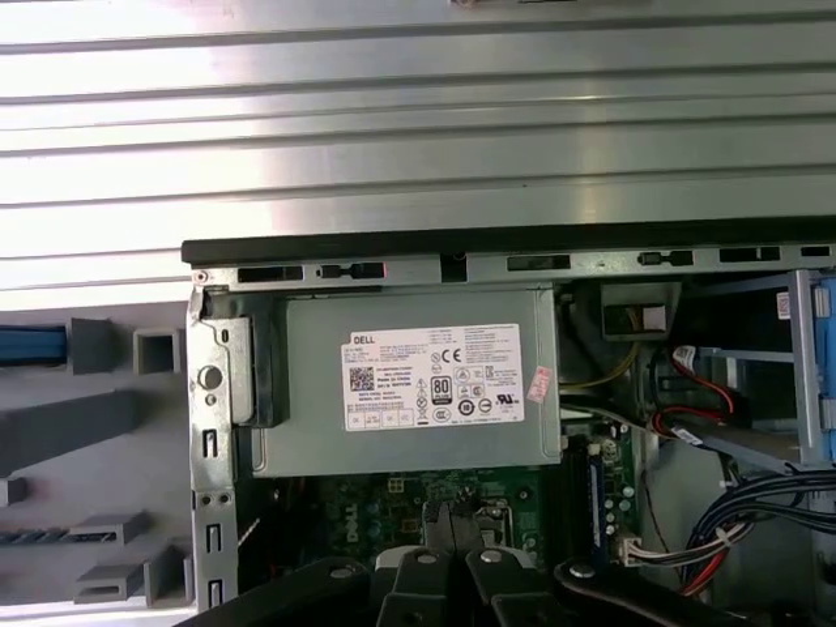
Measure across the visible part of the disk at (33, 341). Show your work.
Real span ≈ 2.3 cm
Edge pixels: (33, 327), (33, 365)
Span in pixels = 365 − 327 = 38 px
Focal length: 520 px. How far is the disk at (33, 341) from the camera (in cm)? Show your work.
Depth = focal length × real span ÷ span in pixels = 520 × 2.3 ÷ 38 = 31.5 cm
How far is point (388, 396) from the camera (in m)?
0.222
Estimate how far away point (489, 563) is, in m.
0.110
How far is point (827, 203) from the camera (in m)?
0.386
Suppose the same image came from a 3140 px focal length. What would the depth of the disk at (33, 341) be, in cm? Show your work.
Depth = focal length × real span ÷ span in pixels = 3140 × 2.3 ÷ 38 = 190.1 cm
